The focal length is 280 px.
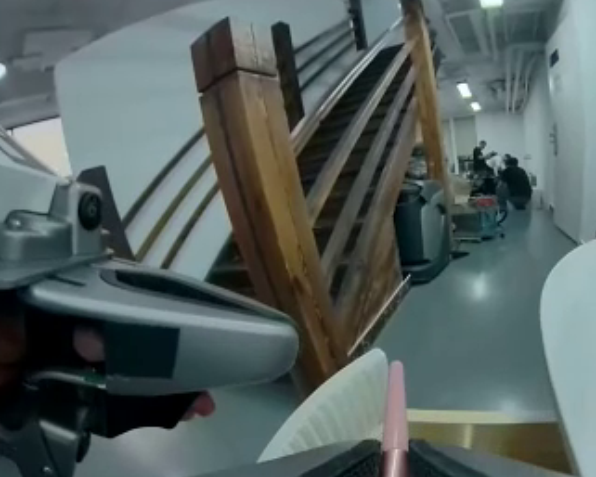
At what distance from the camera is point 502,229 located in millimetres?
2810

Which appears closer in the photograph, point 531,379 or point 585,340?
point 585,340

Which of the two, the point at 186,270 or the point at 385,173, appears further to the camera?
the point at 186,270

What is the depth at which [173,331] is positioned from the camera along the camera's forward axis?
0.090 meters

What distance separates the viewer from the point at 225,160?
0.794m

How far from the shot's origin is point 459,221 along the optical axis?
8.817 ft

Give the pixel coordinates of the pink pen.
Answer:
[390,464]

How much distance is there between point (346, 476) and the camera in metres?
0.065

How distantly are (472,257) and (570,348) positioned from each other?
262.1 cm

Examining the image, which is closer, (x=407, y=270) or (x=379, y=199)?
(x=379, y=199)

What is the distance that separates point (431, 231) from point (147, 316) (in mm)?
2166

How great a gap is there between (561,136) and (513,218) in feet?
4.800

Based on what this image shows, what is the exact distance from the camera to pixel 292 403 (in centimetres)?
116.6

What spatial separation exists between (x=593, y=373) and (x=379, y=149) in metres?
1.509

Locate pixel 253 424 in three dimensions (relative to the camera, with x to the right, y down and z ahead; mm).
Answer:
(-250, 806, 1133)

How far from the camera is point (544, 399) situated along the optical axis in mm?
661

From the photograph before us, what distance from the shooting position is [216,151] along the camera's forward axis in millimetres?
806

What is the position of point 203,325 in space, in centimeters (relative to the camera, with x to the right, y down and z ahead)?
(-3.3, 2.8, 9.6)
